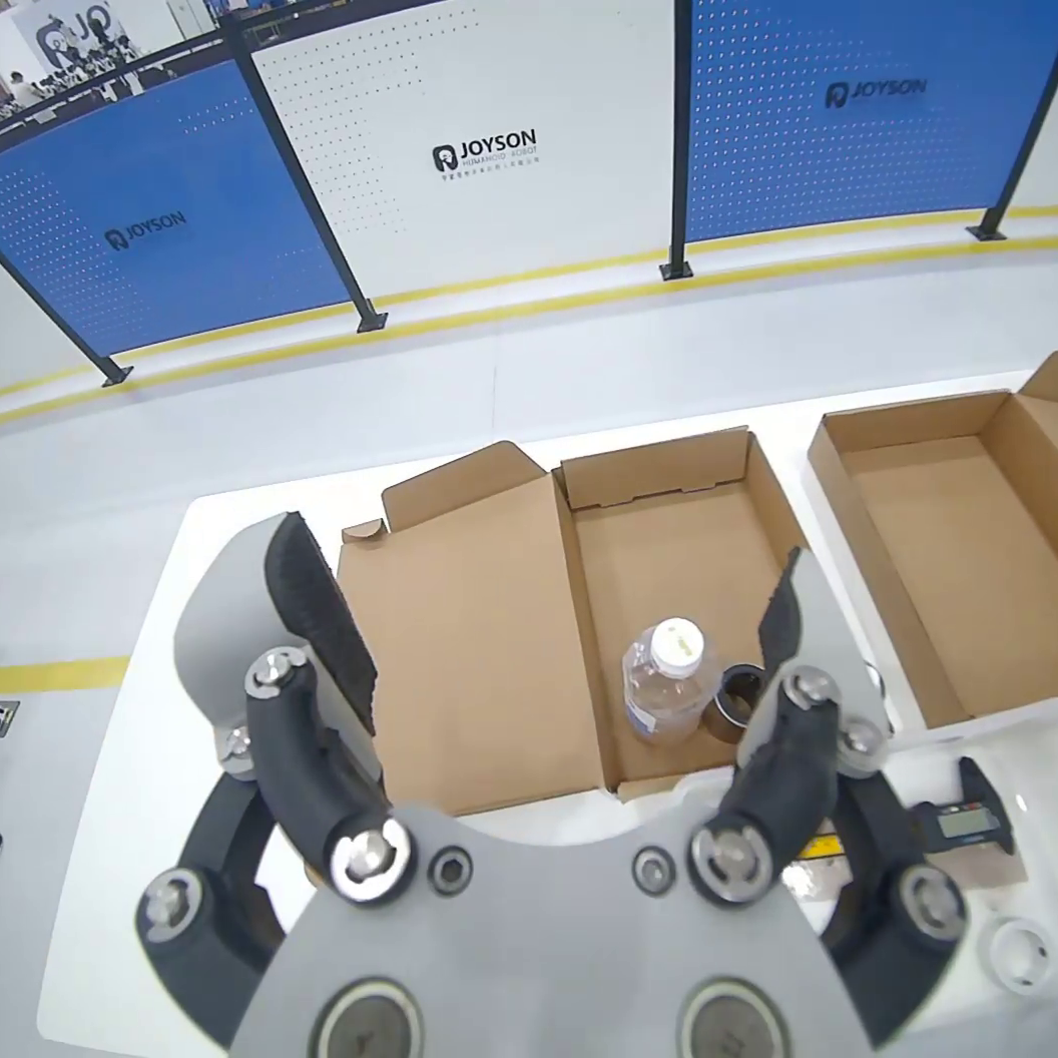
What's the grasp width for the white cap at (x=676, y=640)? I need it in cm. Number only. 3.1
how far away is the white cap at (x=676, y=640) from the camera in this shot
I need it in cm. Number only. 28.2
